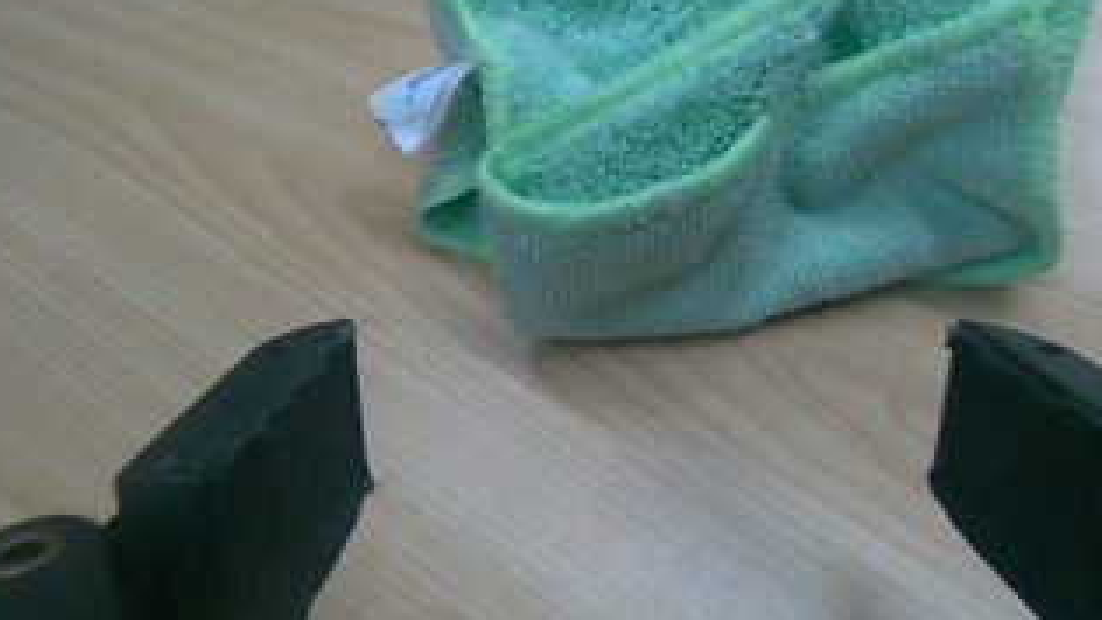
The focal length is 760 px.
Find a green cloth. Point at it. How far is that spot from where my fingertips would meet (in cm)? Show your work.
Where the fingertips would meet: at (643, 362), depth ≈ 11.2 cm
Green cloth: at (753, 127), depth ≈ 14.1 cm
Forward = object depth - fingertip depth = 14.1 - 11.2 = 2.9 cm
Right of the fingertips ≈ 2.3 cm
Down from the fingertips ≈ -4.2 cm
Distance = sqrt(forward^2 + right^2 + down^2) = sqrt(2.9^2 + 2.3^2 + (-4.2)^2) = 5.6 cm
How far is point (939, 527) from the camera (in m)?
0.13
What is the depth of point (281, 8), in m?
0.27
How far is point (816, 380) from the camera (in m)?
0.15
